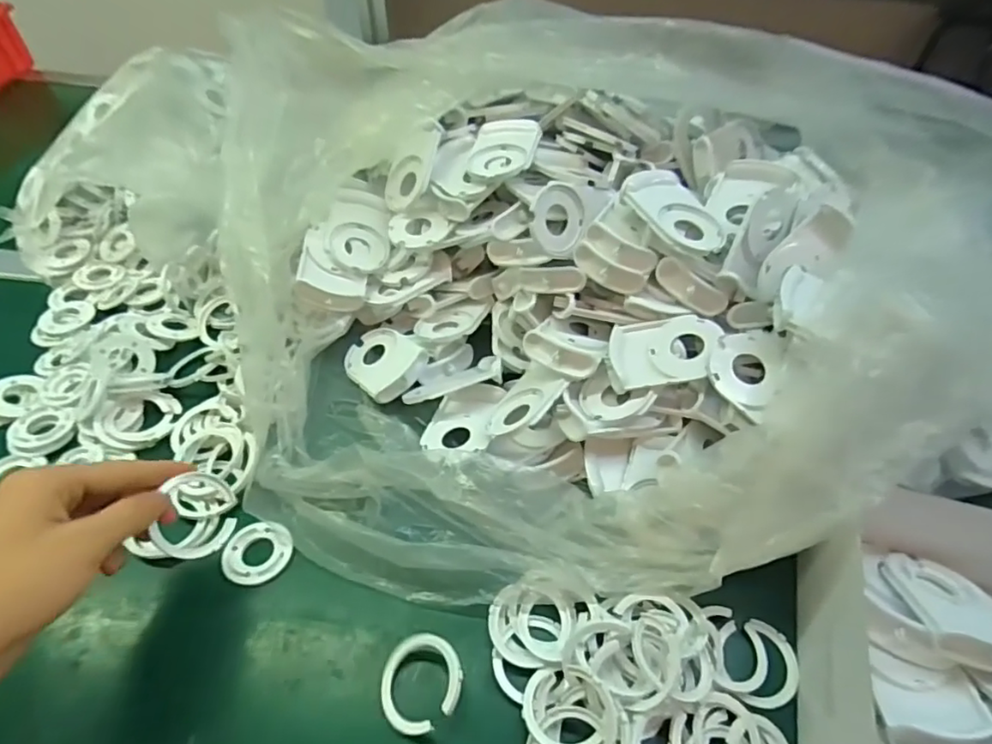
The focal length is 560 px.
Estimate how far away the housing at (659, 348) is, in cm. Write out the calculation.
Edge pixels: (608, 353), (724, 334)
Real size ~ 8.5 cm
Size in the image = sqrt((724 - 608)**2 + (353 - 334)**2) = 118 px
Depth = focal length * real size / size in the image = 560 * 8.5 / 118 = 40.3 cm
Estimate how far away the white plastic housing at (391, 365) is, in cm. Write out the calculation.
Edge pixels: (409, 336), (362, 389)
Real size ~ 6.2 cm
Size in the image = sqrt((409 - 362)**2 + (389 - 336)**2) = 71 px
Depth = focal length * real size / size in the image = 560 * 6.2 / 71 = 48.9 cm
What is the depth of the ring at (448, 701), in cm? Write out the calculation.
Edge pixels: (421, 632), (421, 736)
Real size ~ 6.0 cm
Size in the image = 736 - 632 = 104 px
Depth = focal length * real size / size in the image = 560 * 6.0 / 104 = 32.3 cm
